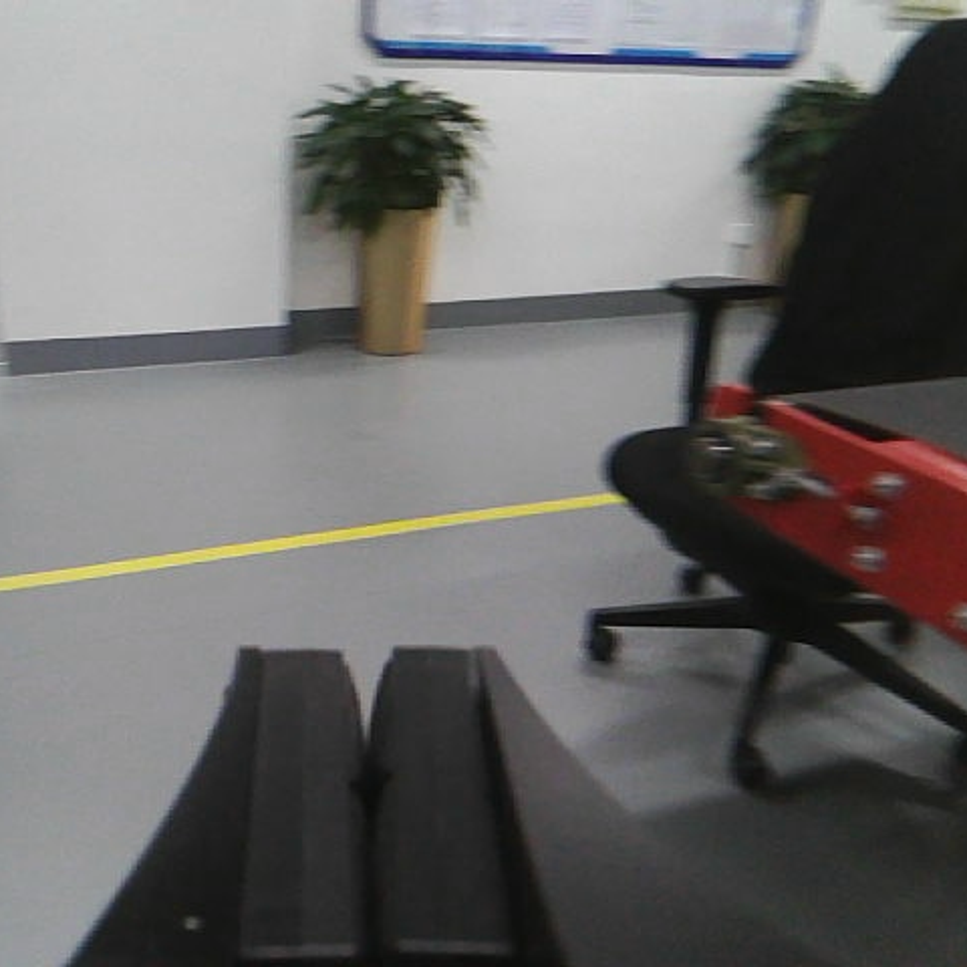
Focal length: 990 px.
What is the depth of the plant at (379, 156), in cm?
346.8
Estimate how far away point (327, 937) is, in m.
0.076
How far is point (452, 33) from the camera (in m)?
3.504
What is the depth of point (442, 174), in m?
3.430
